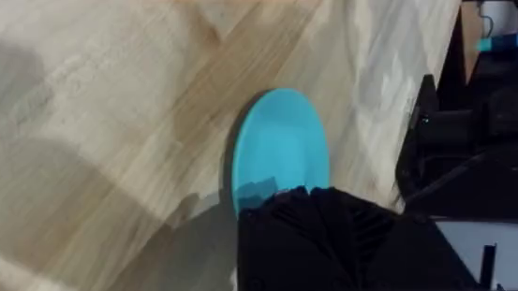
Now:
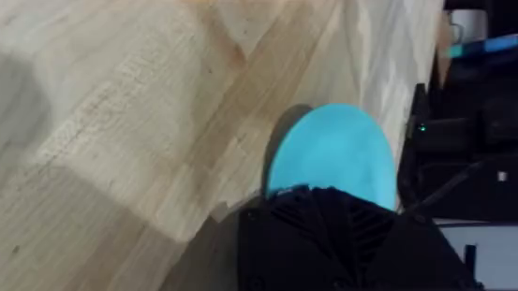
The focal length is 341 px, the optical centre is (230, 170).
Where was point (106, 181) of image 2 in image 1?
[73, 144]
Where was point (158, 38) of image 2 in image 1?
[129, 18]
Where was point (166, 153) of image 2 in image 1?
[134, 123]
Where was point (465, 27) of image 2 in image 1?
[495, 20]
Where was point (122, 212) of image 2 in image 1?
[88, 172]
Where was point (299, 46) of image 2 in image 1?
[282, 30]
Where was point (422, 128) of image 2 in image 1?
[426, 120]
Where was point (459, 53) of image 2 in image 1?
[488, 47]
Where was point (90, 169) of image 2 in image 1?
[58, 132]
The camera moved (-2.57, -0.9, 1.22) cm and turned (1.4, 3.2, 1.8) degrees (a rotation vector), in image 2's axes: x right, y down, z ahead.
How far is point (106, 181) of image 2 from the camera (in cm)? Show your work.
Match in image 1: (73, 144)
Lens distortion: small
Without the rotation = (73, 144) rotated by (-1.4, -3.2, -1.8) degrees = (49, 157)
Shift in x = 49 - 106 = -57 px
Pixels from centre = 49 - 230 = -181 px
Depth = (focal length · move right - pixels from centre · move ahead) / shift = (341 · (-2.57) - (-181) · 1.22) / (-57) = (-876.37 - (-220.82)) / (-57) = -655.55 / (-57) = 11.5 cm
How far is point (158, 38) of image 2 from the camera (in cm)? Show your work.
Match in image 1: (129, 18)
Lens distortion: small
Without the rotation = (129, 18) rotated by (-1.4, -3.2, -1.8) degrees = (104, 29)
Shift in x = 104 - 158 = -54 px
Pixels from centre = 104 - 230 = -126 px
Depth = (focal length · move right - pixels from centre · move ahead) / shift = (341 · (-2.57) - (-126) · 1.22) / (-54) = (-876.37 - (-153.72)) / (-54) = -722.65 / (-54) = 13.4 cm
